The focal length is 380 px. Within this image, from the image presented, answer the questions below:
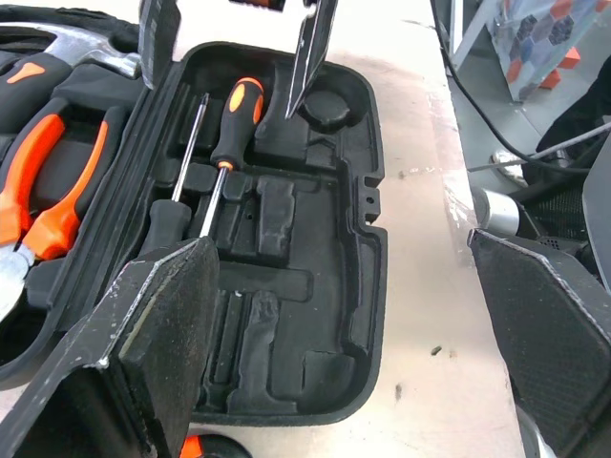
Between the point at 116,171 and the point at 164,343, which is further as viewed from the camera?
the point at 116,171

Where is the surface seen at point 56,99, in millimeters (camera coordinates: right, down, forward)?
(-147, -77, 221)

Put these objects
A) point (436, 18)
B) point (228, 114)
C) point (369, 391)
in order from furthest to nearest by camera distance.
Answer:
point (436, 18)
point (228, 114)
point (369, 391)

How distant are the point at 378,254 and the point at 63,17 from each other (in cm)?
26.6

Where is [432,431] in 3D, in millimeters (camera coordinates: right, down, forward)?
(65, 103, 189)

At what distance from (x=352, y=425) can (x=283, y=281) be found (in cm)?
7.8

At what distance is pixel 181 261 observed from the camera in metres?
0.077

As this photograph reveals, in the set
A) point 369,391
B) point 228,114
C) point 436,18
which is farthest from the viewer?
point 436,18

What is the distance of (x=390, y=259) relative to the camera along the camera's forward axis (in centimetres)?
23.2

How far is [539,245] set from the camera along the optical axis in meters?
0.079

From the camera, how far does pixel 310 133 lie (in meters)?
0.248

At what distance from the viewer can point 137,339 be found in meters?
0.058

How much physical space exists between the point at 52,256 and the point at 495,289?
0.189m

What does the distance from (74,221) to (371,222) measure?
159mm

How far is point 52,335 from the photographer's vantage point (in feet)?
0.515

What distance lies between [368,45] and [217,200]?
21.8 centimetres

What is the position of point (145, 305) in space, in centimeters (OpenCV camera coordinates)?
(-2.7, 1.3, 6.3)

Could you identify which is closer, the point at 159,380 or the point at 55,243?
the point at 159,380

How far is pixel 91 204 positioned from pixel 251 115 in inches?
4.23

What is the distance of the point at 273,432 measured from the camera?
6.86 inches

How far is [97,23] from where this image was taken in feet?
0.856

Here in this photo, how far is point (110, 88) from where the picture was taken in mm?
230
